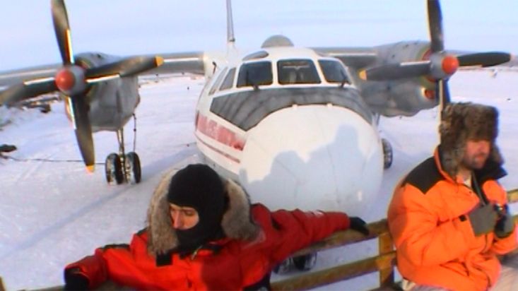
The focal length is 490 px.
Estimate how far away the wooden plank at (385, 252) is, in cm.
318.2
